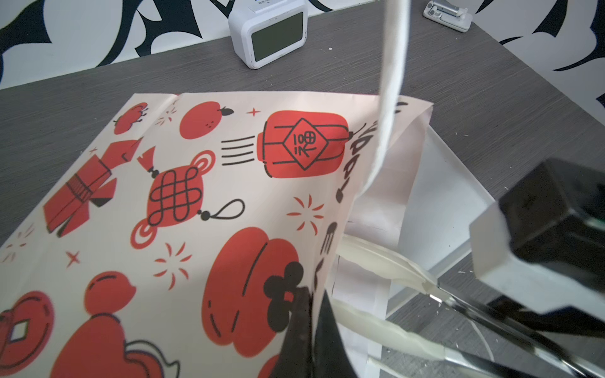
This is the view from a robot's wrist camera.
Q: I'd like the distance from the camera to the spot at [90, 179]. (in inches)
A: About 8.5 in from the camera.
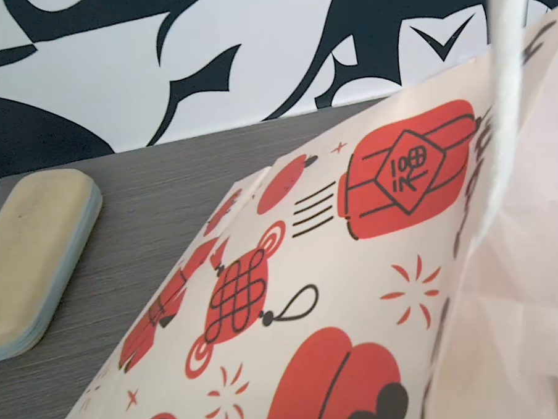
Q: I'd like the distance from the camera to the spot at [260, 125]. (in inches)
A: About 21.7 in from the camera.
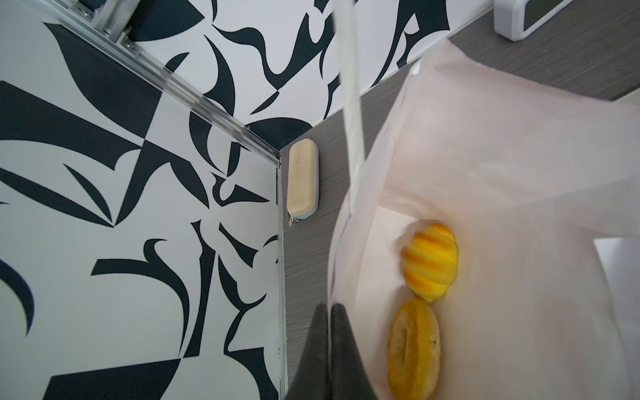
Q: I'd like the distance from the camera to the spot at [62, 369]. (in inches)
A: About 9.8 in from the camera.
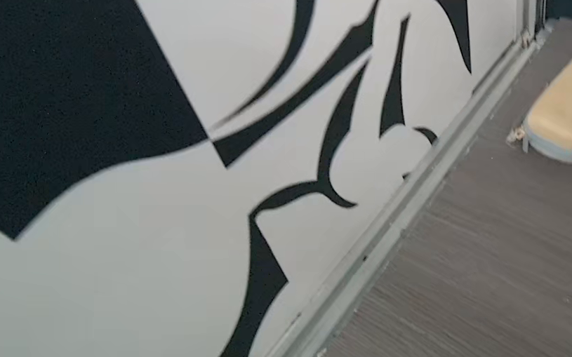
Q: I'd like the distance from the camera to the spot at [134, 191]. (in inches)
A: About 12.3 in from the camera.
